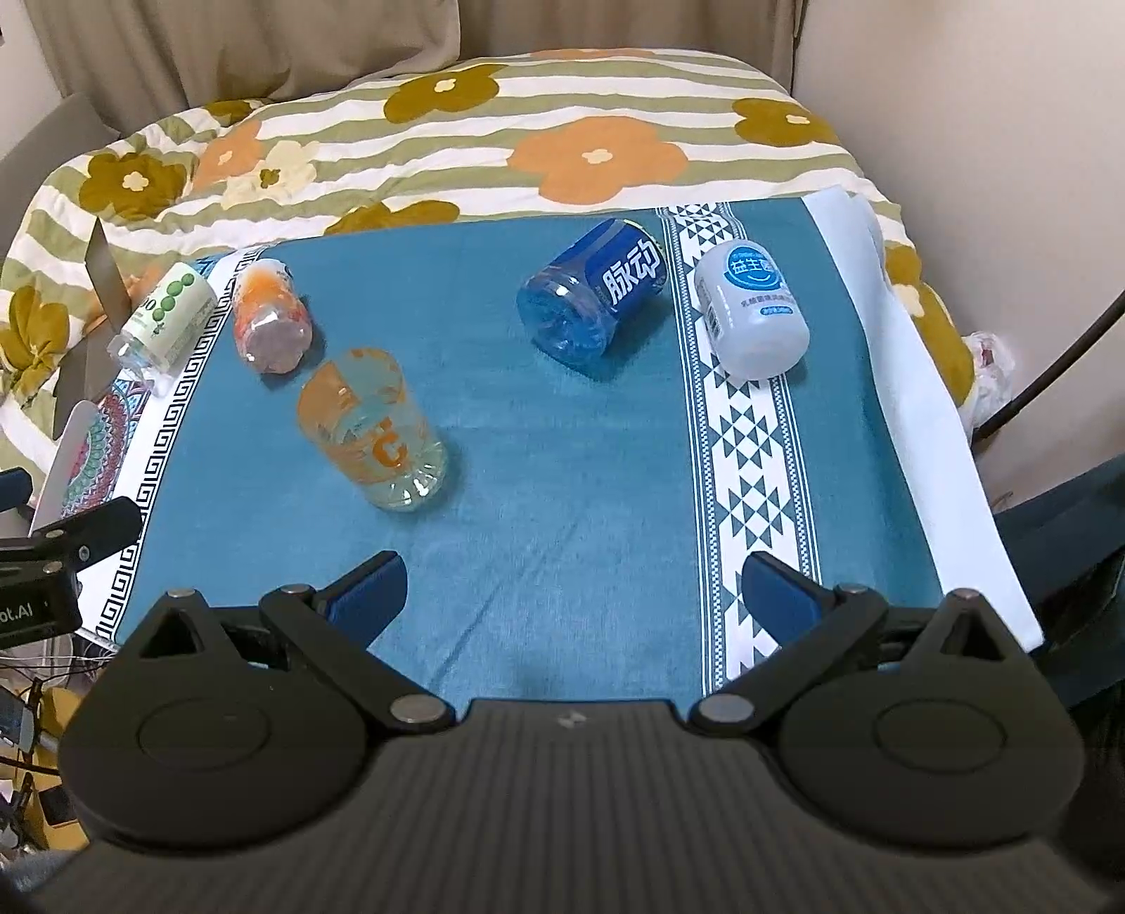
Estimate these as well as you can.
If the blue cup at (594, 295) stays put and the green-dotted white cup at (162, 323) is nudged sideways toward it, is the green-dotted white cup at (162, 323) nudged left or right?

right

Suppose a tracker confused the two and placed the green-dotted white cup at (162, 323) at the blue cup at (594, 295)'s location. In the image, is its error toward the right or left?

right

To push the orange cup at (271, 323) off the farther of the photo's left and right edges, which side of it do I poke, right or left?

left

